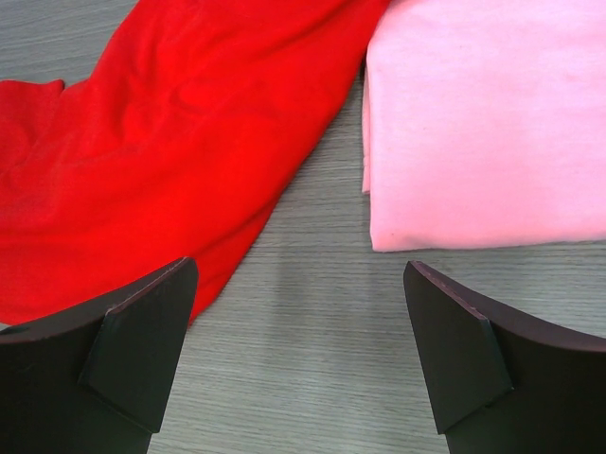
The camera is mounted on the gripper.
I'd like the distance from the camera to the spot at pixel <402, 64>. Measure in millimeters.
232 mm.
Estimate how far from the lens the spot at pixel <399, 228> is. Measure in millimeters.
207 mm.
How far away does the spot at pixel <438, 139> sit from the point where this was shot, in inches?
8.4 in.
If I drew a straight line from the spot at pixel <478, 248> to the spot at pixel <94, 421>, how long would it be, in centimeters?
19.2 cm.
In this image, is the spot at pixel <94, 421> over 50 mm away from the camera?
Yes.
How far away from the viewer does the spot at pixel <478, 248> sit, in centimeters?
20.5 cm.
